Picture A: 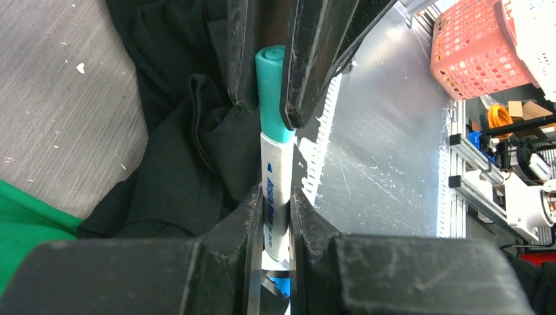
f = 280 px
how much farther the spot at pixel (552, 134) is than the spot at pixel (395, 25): 236cm
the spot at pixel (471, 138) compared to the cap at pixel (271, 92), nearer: the cap at pixel (271, 92)
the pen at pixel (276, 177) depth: 12cm
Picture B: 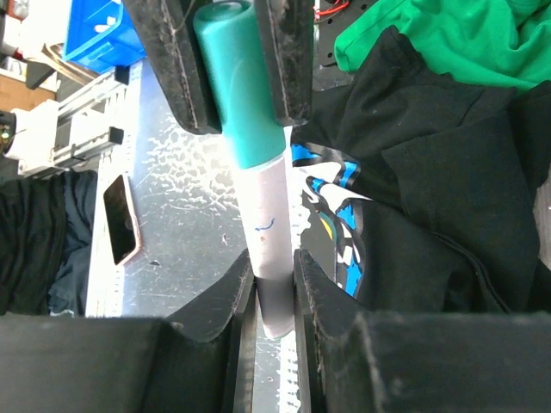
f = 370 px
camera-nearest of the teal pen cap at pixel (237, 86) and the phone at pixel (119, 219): the teal pen cap
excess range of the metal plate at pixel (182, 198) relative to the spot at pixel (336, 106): 23cm
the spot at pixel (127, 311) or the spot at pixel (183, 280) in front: the spot at pixel (183, 280)
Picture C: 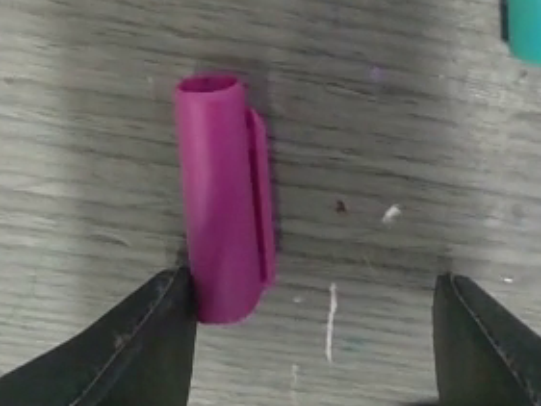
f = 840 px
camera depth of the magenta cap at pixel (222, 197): 13cm
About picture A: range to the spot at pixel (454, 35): 67cm
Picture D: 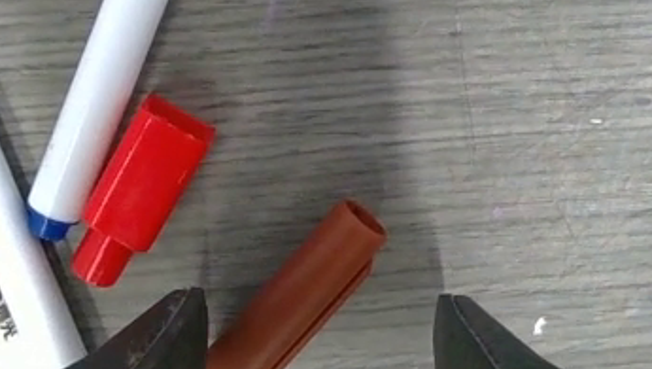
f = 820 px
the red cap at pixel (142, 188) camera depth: 14cm
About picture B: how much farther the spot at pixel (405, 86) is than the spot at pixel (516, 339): 25cm
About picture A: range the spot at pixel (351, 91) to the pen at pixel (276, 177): 44cm
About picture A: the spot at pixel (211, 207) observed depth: 28cm
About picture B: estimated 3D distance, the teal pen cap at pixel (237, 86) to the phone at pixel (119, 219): 63cm
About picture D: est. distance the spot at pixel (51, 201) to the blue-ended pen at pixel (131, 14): 3cm
